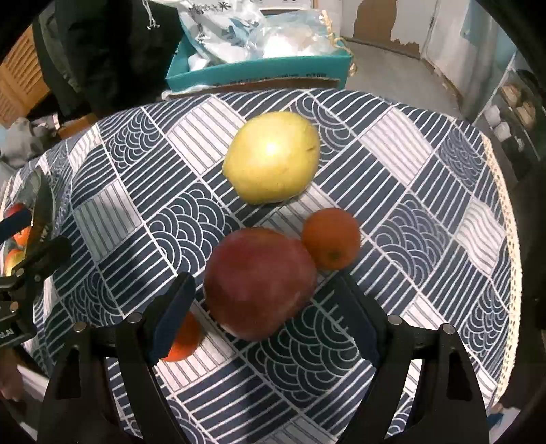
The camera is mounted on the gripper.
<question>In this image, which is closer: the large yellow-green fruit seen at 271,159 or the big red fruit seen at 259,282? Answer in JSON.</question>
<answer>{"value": "big red fruit"}</answer>
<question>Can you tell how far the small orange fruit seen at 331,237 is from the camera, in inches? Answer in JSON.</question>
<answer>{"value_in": 5.3}</answer>
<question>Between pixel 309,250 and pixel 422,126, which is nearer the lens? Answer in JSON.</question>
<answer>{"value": "pixel 309,250"}</answer>
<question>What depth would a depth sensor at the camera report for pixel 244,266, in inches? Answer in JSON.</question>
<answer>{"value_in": 3.8}</answer>
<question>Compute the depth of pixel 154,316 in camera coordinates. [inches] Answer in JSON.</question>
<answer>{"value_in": 2.9}</answer>
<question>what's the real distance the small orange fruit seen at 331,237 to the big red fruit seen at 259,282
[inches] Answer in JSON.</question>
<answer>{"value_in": 2.5}</answer>
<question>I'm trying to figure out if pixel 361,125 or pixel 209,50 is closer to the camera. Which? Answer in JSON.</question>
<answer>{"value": "pixel 361,125"}</answer>
